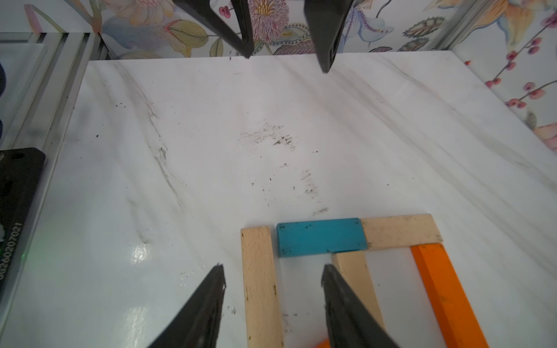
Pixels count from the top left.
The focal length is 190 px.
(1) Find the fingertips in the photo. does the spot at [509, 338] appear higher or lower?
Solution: In the photo, the spot at [509, 338] appears lower than the fingertips.
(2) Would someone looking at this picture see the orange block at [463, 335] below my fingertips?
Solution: Yes.
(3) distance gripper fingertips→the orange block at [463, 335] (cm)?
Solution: Something like 20.5 centimeters.
